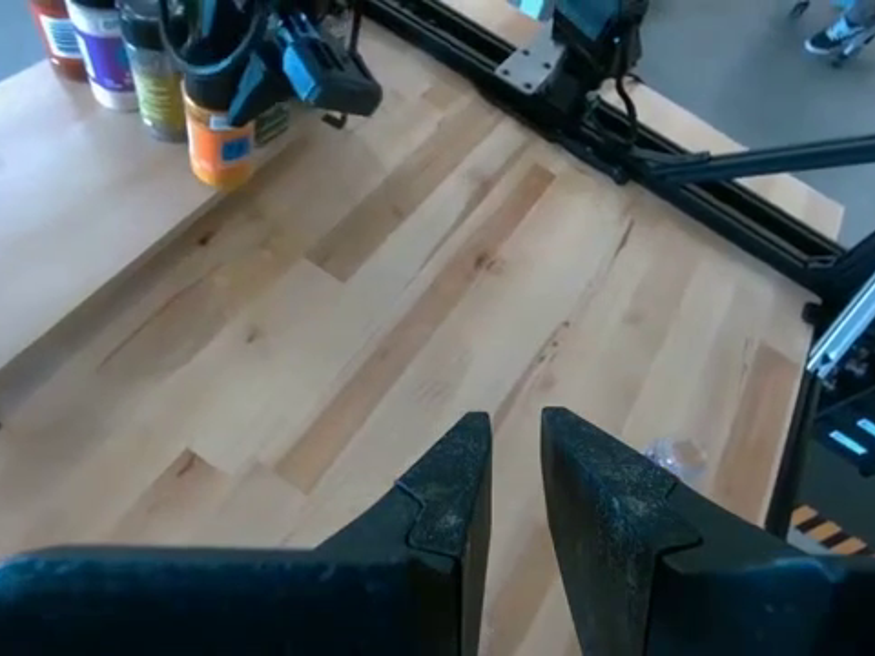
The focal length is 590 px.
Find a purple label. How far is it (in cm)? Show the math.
Pixel: (104, 48)
Edge pixels: (99, 37), (113, 91)
Apparent size = √((113 − 99)² + (91 − 37)²) = 56 px
Actual size ≈ 4.1 cm
Distance from the camera = focal length × actual size / apparent size = 590 × 4.1 / 56 = 43.2 cm
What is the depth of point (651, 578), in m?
0.058
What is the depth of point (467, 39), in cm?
70.9
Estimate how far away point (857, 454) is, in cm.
75.1
